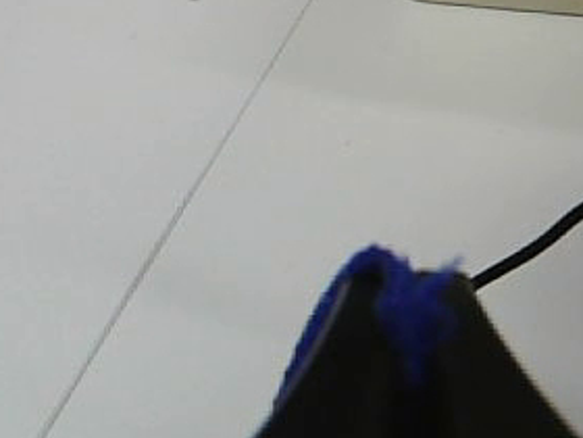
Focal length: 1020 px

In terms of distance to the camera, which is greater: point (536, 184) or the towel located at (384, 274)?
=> Point (536, 184).
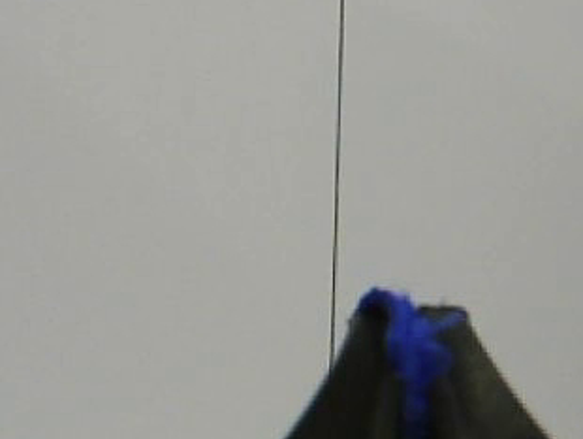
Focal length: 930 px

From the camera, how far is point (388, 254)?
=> 41.3 inches.
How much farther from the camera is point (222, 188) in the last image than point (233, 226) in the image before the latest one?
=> 12.5 inches.
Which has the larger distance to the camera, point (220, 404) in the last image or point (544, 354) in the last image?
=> Point (544, 354) in the last image.
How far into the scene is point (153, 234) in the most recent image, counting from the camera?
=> 37.0 inches.
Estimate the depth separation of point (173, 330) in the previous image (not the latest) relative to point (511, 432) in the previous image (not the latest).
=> 21.1 inches.
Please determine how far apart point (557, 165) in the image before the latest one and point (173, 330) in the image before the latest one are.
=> 9.4 inches.
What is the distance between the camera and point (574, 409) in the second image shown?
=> 46.6 inches.
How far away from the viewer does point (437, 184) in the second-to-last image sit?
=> 23.5 inches.
